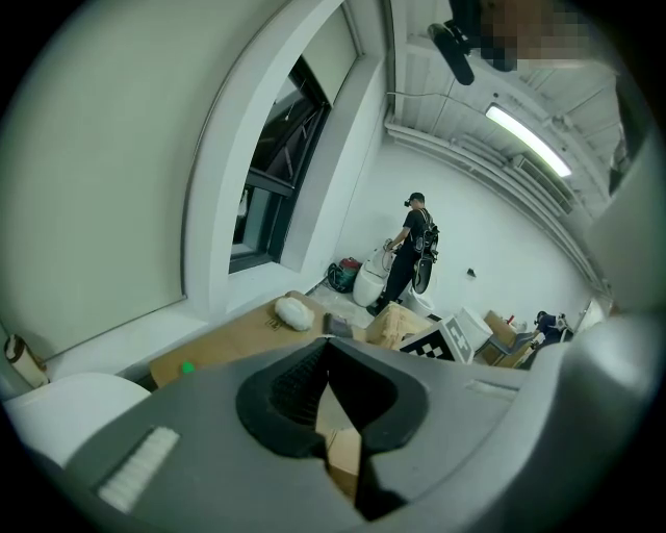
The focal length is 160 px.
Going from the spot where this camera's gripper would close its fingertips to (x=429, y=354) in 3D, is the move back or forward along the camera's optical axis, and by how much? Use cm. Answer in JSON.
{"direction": "forward", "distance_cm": 3.1}

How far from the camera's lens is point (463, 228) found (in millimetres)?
2144

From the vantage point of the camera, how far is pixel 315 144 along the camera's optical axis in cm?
108.1

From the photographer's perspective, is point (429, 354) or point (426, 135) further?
point (426, 135)

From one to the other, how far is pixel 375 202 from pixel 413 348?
104.61 inches

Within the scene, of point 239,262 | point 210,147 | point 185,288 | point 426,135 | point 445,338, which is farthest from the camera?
point 426,135

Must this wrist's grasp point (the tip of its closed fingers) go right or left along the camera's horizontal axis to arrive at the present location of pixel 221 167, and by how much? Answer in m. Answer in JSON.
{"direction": "left", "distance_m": 0.356}

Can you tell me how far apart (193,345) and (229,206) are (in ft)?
1.542

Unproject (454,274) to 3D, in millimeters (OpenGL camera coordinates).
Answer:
(2154, -182, -2323)

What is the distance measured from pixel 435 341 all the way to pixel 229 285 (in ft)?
3.378

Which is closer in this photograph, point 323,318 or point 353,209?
point 323,318

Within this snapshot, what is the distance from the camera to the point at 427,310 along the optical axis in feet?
6.108

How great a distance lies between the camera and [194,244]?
1.611 ft

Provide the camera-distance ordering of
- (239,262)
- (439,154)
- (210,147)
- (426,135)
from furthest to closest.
(439,154), (426,135), (239,262), (210,147)

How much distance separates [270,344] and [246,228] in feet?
4.197

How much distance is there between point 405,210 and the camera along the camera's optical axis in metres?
2.370

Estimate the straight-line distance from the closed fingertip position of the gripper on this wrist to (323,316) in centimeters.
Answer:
68.0

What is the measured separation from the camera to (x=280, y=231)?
1.328 meters

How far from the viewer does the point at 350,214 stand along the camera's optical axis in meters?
2.187

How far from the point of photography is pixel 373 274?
2.314 metres

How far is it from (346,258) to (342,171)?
1550 millimetres

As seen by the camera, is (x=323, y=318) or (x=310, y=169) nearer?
(x=323, y=318)

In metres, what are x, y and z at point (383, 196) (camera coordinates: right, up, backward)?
(0.874, 1.127, -2.414)

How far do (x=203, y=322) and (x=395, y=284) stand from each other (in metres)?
2.051

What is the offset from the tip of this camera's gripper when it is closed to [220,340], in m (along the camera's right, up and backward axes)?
(-0.375, -0.203, -0.316)

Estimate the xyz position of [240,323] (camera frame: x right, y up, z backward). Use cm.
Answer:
(-34.4, -22.8, -53.2)

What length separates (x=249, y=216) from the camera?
1.382 m
